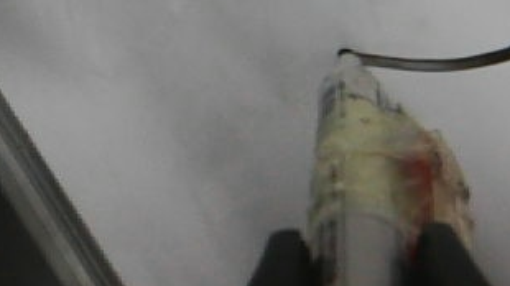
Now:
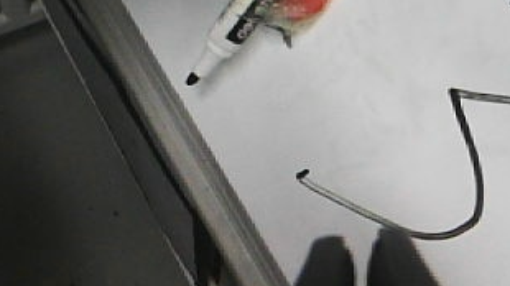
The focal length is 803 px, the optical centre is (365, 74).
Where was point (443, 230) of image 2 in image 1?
hidden
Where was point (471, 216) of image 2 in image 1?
hidden
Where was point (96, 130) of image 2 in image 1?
hidden
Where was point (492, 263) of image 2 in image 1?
out of view
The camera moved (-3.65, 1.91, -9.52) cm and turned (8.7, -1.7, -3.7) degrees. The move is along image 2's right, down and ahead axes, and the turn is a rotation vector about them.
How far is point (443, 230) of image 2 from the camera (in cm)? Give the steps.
Match in image 1: hidden, so can't triangulate
Depth by eye ≈ 30.2 cm
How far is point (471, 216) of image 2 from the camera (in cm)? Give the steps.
Match in image 1: hidden, so can't triangulate
Depth by eye ≈ 29.7 cm
